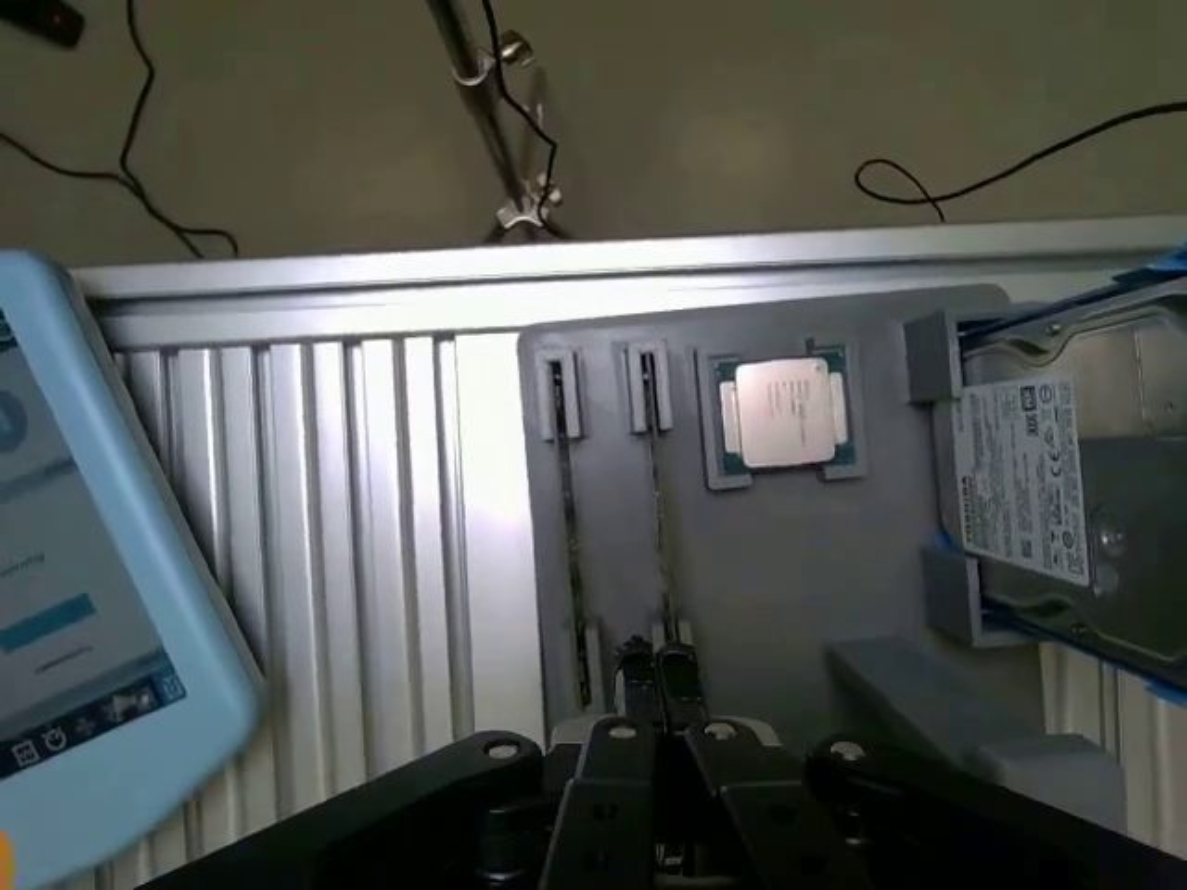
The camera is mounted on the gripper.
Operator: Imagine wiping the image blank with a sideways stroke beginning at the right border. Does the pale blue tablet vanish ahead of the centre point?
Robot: No
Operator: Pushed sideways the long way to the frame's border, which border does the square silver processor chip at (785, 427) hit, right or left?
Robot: Left
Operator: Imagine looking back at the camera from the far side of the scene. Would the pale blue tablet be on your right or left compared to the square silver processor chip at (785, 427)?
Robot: Right
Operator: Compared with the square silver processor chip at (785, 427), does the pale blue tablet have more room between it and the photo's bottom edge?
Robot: No
